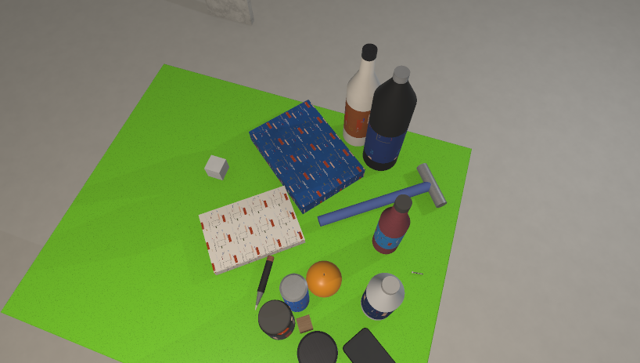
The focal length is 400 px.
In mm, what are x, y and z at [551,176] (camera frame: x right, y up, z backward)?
(982, 23, -1715)

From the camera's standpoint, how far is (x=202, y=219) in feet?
3.04

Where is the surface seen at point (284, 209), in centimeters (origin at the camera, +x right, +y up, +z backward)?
(-8.4, -6.6, -93.6)

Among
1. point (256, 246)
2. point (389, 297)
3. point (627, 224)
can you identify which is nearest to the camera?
point (389, 297)

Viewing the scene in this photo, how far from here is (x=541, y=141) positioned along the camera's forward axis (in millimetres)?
1790

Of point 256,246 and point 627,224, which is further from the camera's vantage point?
point 627,224

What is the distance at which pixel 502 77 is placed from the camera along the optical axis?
194.9 centimetres

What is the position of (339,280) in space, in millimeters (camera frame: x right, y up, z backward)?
(41, -205, -834)

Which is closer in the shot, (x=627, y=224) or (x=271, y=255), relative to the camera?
(x=271, y=255)

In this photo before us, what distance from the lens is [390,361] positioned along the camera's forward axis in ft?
2.65

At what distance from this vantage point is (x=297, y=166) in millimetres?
966

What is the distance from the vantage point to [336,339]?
0.83 m

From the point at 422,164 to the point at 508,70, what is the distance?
4.228ft

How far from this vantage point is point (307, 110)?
1.04 metres

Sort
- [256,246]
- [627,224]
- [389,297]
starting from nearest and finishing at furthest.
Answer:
1. [389,297]
2. [256,246]
3. [627,224]

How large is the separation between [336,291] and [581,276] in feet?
3.90

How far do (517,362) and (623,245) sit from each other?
2.141 ft

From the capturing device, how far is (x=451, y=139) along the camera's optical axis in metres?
1.79

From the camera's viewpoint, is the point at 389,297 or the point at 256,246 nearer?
the point at 389,297

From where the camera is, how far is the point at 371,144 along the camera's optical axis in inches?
36.36

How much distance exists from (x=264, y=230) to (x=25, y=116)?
1.62 m

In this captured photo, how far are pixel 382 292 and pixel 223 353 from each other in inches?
14.39

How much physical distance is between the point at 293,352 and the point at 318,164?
42.1cm
